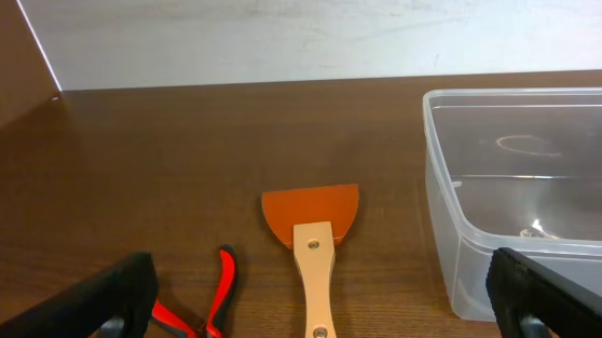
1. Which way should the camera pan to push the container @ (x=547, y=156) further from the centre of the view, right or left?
left
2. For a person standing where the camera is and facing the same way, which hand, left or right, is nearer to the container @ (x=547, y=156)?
right
